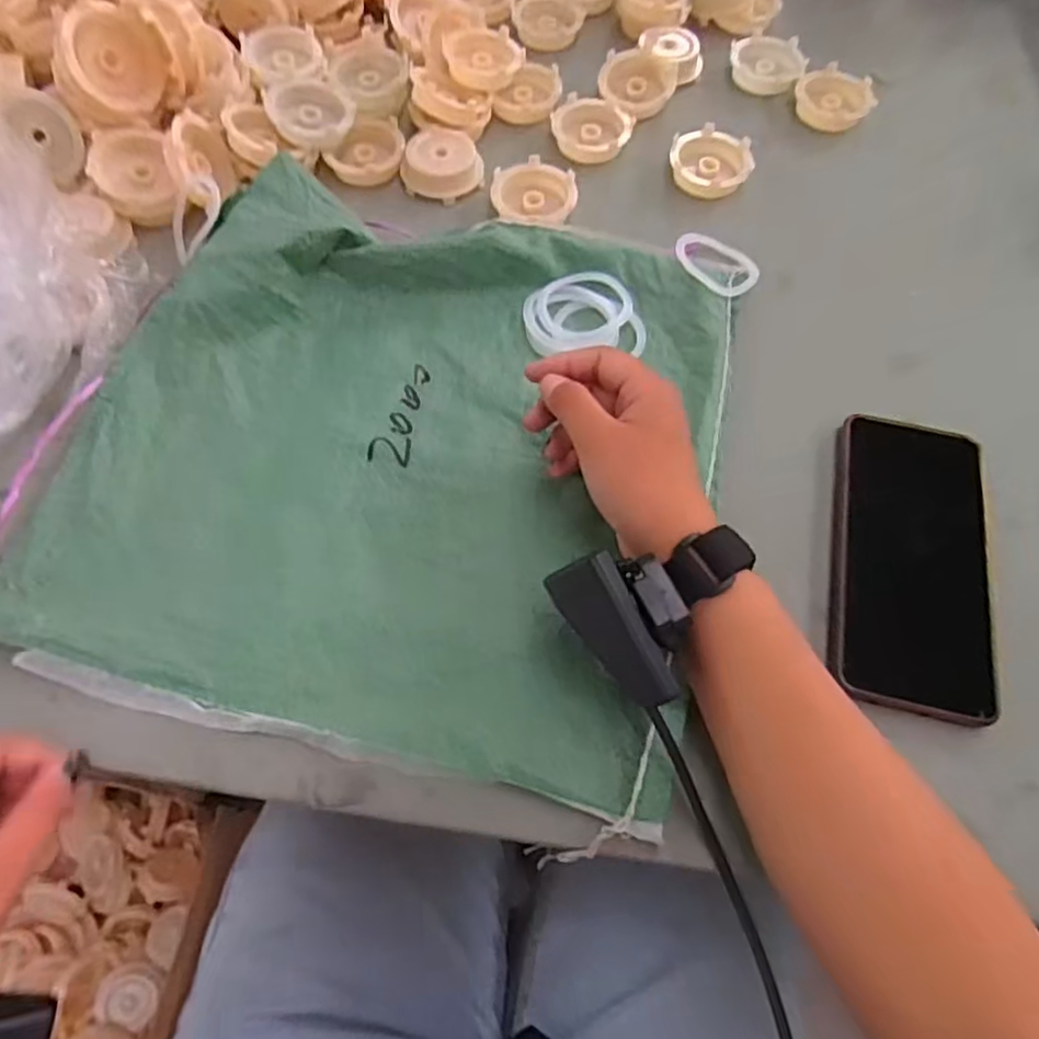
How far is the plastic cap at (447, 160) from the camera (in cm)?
47.7
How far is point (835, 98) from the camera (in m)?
0.522
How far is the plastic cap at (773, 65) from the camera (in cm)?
54.8
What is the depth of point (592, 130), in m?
0.495
